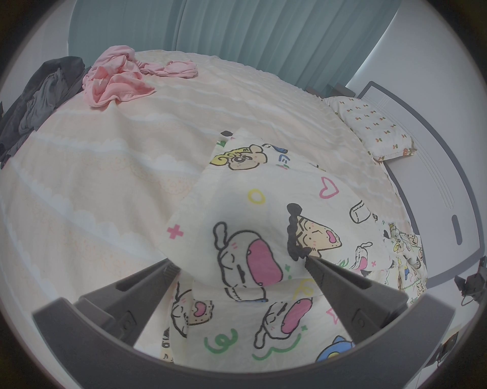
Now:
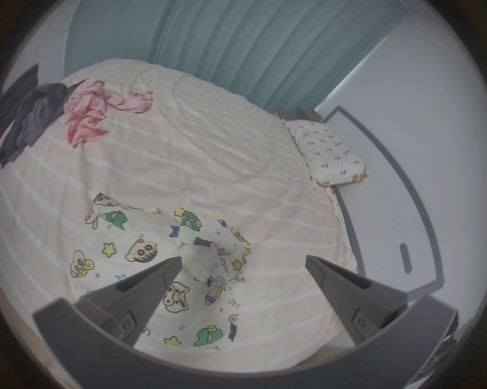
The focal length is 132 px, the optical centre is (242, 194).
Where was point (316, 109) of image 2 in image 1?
[347, 86]
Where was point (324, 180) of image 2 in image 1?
[380, 155]
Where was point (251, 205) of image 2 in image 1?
[353, 176]
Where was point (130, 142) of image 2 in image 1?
[192, 98]
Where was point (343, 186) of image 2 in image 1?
[393, 161]
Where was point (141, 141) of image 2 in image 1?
[207, 98]
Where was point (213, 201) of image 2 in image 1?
[326, 169]
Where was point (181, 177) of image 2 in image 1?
[282, 138]
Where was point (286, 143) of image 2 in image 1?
[336, 118]
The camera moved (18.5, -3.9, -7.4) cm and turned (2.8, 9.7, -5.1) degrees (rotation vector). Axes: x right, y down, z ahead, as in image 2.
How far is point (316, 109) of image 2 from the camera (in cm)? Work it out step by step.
Same point in image 1: (347, 86)
Lens distortion: too large to triangulate
Depth by eye ~ 117.6 cm
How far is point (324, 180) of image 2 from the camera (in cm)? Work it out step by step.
Same point in image 1: (380, 155)
Lens distortion: too large to triangulate
Depth by eye ~ 67.1 cm
